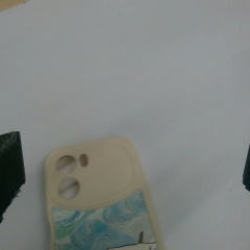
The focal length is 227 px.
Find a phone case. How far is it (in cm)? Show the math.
Location: (96, 172)
Opposite edges: (45, 202), (148, 192)
Size in the image = √((148 − 45)² + (202 − 192)²) = 103 px
Real size ≈ 8.5 cm
Distance = focal length × real size / size in the image = 227 × 8.5 / 103 = 18.7 cm
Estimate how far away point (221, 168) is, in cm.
21.0
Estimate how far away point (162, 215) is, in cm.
19.0
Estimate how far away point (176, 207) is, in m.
0.19
